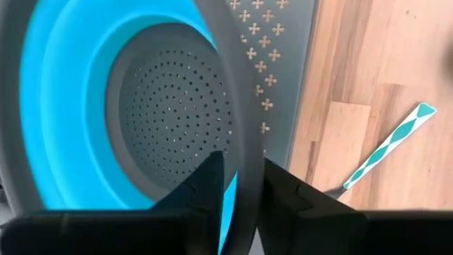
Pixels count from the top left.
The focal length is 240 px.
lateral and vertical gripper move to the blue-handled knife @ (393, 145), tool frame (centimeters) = right: 18, down: 6
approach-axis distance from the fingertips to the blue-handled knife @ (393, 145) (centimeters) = 14
